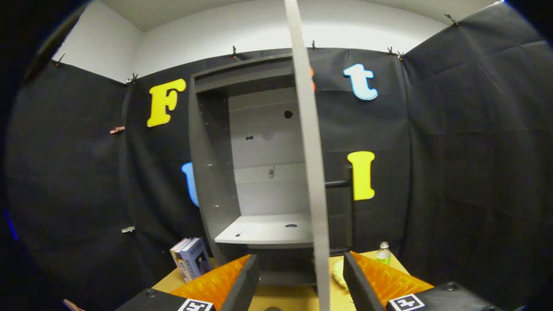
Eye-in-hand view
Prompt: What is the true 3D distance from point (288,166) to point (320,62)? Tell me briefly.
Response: About 77.5 cm.

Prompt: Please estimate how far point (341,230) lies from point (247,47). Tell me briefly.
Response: Straight line: 141.2 cm.

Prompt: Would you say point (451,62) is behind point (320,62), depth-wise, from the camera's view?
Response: no

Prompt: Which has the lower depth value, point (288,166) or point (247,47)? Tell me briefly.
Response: point (288,166)

